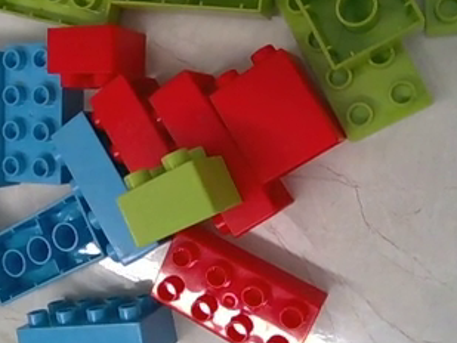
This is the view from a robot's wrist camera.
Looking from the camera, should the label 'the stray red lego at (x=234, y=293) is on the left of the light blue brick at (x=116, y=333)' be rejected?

yes

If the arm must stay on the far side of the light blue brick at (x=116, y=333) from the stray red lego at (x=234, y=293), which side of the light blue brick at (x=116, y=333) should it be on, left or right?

left

